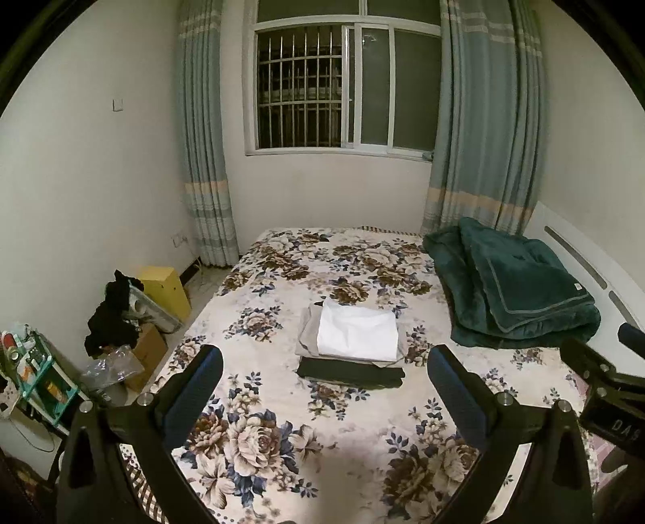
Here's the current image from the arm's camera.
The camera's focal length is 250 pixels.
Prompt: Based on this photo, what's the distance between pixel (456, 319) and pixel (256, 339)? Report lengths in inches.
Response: approximately 30.5in

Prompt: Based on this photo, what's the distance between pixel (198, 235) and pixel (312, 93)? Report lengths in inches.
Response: approximately 59.0in

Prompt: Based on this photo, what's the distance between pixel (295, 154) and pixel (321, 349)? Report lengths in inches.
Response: approximately 56.5in

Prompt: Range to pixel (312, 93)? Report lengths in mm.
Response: approximately 1502mm

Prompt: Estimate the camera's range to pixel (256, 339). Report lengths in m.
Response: approximately 0.863m

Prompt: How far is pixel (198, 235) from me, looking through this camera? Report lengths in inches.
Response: approximately 76.4in

